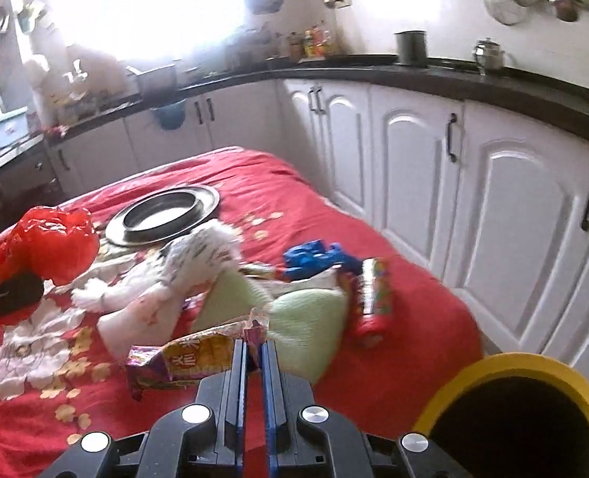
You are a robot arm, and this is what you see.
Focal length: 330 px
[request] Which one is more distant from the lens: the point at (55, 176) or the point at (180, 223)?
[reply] point at (55, 176)
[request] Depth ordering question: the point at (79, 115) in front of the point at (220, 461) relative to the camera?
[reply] No
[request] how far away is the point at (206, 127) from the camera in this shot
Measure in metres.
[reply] 1.60
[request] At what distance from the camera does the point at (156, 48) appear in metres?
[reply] 1.66
